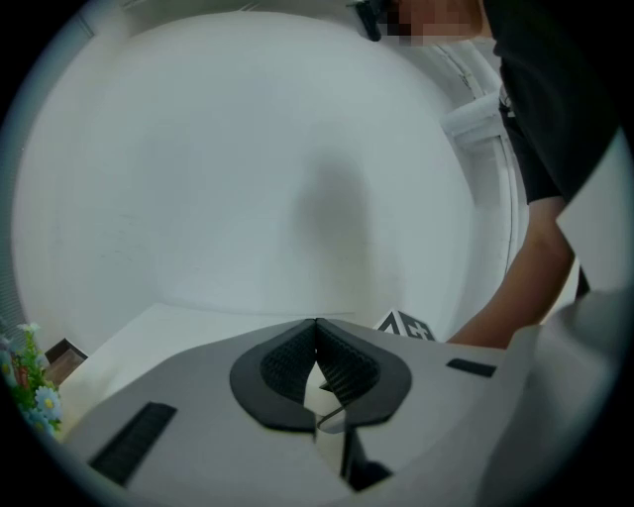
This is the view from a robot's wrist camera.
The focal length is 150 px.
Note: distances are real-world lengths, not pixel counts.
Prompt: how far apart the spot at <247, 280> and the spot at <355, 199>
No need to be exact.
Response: Around 19 inches.

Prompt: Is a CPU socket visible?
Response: no

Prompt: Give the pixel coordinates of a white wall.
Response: <296, 177>

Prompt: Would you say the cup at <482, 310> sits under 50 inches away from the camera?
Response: This photo doesn't show any cup.

